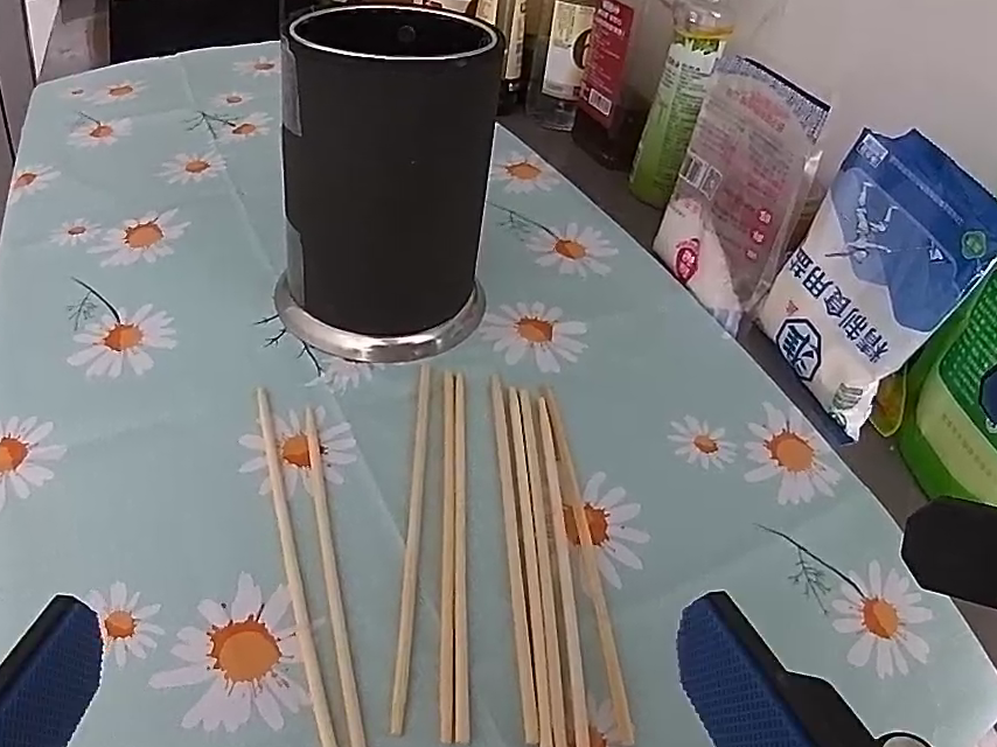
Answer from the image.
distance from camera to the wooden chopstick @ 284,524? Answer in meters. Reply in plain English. The wooden chopstick @ 284,524 appears at a camera distance of 0.304 meters.
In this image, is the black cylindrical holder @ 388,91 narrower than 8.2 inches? Yep
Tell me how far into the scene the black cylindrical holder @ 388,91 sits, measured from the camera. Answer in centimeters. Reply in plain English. The distance between the lens and the black cylindrical holder @ 388,91 is 28.6 centimeters.
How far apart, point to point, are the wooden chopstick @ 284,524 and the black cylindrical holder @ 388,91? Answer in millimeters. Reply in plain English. The Euclidean distance from the wooden chopstick @ 284,524 to the black cylindrical holder @ 388,91 measures 190 millimeters.
